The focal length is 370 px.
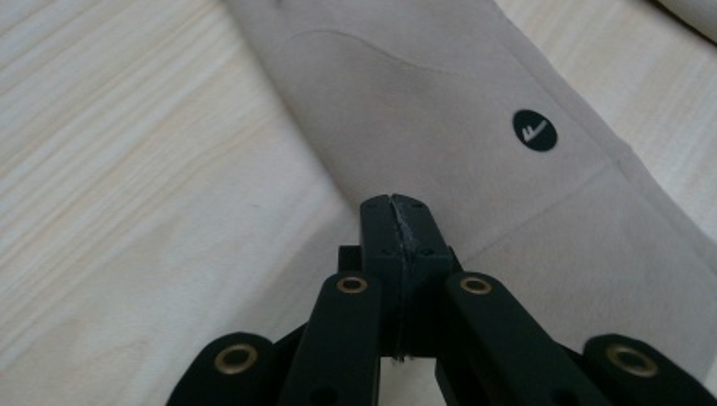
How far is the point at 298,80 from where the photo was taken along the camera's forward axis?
0.450 feet

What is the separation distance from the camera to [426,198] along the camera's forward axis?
105 millimetres

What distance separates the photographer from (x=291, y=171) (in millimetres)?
128

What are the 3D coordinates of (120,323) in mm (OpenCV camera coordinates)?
(-75, 38, 115)

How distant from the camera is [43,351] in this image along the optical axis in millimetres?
113

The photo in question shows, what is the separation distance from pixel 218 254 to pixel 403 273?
0.070m

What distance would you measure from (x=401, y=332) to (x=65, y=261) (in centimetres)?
11.5

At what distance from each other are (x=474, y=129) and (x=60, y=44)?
6.41 inches

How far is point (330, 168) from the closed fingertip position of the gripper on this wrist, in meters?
0.031

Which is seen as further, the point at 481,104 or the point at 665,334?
the point at 481,104

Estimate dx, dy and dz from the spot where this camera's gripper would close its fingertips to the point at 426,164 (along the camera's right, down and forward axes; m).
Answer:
(0.011, -0.019, -0.004)

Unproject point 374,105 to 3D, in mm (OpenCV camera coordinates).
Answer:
(5, -32, 119)

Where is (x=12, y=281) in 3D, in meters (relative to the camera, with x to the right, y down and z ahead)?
(-0.113, 0.026, 0.119)

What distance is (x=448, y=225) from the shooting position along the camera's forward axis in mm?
100

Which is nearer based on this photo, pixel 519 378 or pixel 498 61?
pixel 519 378

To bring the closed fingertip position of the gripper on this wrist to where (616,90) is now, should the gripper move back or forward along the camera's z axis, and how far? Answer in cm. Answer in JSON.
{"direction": "forward", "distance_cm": 2.0}

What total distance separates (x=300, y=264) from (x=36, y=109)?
4.63 inches

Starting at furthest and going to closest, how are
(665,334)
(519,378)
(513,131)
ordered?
(513,131) → (665,334) → (519,378)

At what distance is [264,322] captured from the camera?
11.4 cm

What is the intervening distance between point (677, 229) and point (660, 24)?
3.69 inches

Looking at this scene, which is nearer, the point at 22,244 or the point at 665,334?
the point at 665,334

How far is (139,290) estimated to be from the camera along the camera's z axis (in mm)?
118

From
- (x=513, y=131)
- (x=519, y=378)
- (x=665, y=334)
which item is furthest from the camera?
(x=513, y=131)

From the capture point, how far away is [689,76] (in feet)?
0.442

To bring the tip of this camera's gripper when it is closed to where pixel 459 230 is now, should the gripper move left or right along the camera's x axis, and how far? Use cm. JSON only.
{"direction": "right", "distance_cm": 1.8}

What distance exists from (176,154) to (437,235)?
9.8 cm

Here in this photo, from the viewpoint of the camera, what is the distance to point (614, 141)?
124 mm
